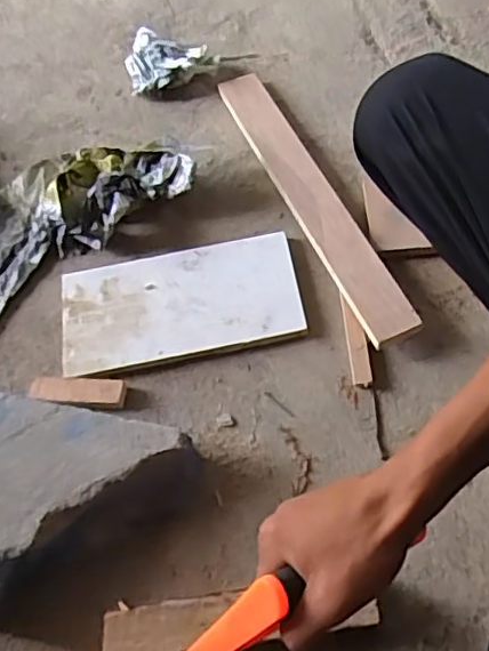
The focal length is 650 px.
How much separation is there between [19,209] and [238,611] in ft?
2.131

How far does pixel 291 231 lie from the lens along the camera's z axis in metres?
0.808

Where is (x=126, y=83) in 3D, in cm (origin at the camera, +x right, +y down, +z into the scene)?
(-16.6, -34.7, 94.3)

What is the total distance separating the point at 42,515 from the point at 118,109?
0.571m

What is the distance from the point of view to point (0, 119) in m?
0.953

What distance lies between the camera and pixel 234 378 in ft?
2.411

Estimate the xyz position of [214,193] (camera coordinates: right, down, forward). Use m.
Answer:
(-0.038, -0.174, 0.859)

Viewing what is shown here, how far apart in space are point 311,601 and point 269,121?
2.230 feet

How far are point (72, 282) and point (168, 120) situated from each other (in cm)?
28.0

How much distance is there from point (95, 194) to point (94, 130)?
6.26 inches

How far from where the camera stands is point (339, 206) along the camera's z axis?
801 millimetres

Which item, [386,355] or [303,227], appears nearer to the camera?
[386,355]

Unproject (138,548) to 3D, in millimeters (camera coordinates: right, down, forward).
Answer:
(-101, 218, 670)

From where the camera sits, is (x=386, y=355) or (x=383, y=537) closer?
(x=383, y=537)

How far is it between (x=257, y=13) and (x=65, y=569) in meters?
0.826

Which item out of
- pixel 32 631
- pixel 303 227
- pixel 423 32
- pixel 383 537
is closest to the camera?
pixel 383 537

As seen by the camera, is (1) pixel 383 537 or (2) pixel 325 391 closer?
(1) pixel 383 537

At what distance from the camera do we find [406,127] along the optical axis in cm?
48.2

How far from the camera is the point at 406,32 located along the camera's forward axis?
93.6 centimetres

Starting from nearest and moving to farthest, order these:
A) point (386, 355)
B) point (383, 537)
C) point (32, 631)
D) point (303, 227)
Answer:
point (383, 537) < point (32, 631) < point (386, 355) < point (303, 227)

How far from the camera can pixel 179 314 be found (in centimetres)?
76.3

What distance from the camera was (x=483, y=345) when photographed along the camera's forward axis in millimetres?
718

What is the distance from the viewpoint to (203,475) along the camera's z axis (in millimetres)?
689
